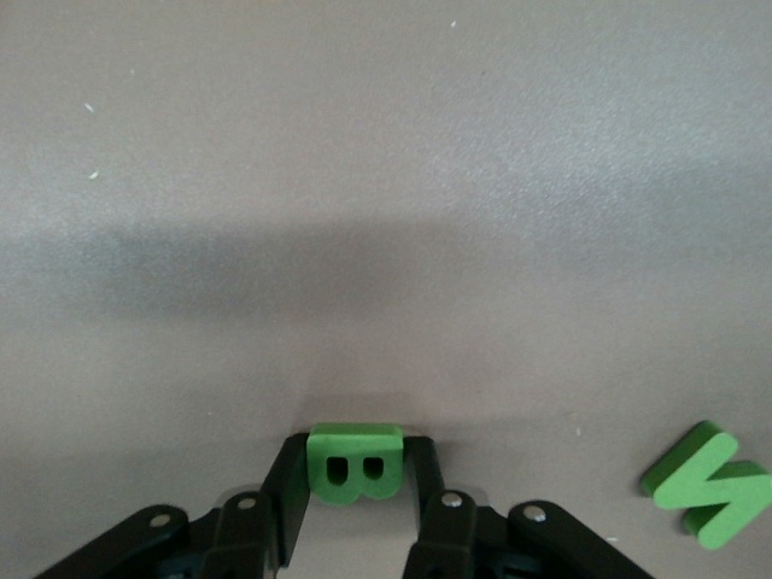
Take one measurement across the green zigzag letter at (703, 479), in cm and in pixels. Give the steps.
Physical size ≈ 3.3 cm
Edge pixels: (671, 447), (748, 524)
Apparent size = √((748 − 671)² + (524 − 447)²) = 109 px
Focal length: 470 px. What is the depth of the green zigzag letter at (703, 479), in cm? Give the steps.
Depth = focal length × physical size ÷ apparent size = 470 × 3.3 ÷ 109 = 14.2 cm
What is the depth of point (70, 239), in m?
0.151
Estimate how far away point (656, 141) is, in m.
0.140
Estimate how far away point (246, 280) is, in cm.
15.0
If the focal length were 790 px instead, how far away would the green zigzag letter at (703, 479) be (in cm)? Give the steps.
Depth = focal length × physical size ÷ apparent size = 790 × 3.3 ÷ 109 = 23.9 cm
